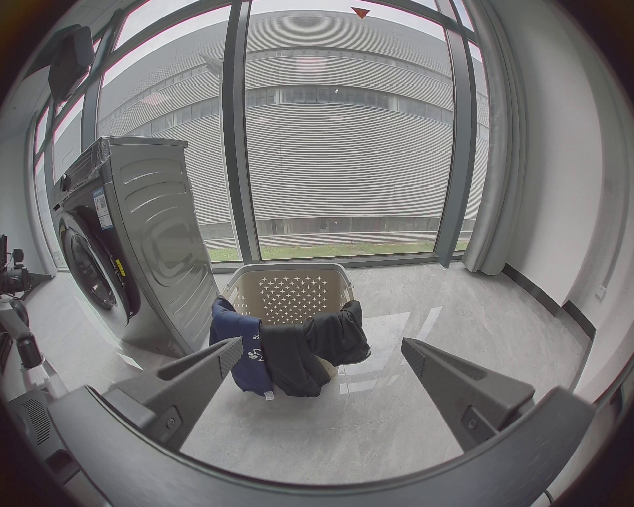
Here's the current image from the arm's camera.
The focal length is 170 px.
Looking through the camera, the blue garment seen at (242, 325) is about 358 mm away.
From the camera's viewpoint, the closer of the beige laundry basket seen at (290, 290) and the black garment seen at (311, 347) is the black garment.
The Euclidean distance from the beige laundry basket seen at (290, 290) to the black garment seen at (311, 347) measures 283 mm.
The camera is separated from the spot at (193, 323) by 588 mm.
